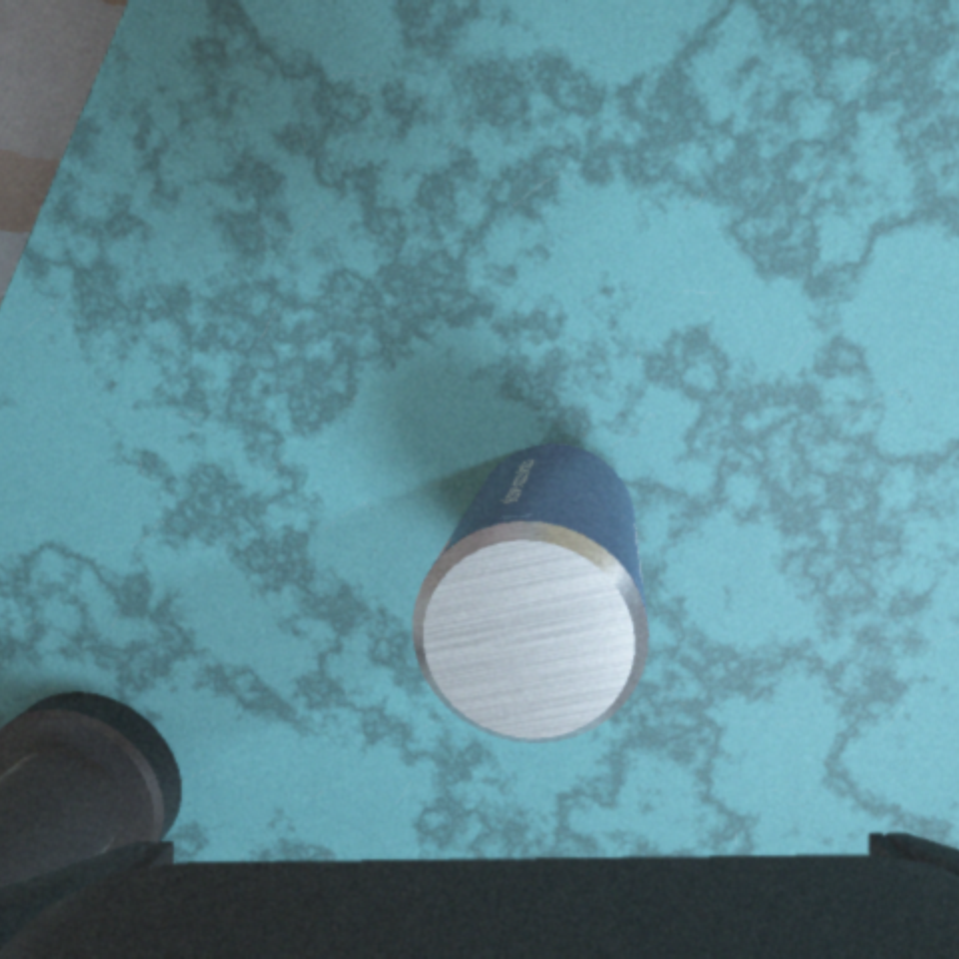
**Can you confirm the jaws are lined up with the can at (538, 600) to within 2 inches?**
Yes

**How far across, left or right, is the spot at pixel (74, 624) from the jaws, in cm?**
20.3 centimetres to the left or so.

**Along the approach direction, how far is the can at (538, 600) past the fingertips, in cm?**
Close to 9.6 centimetres.

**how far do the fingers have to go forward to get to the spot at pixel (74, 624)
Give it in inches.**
9.9 inches forward.

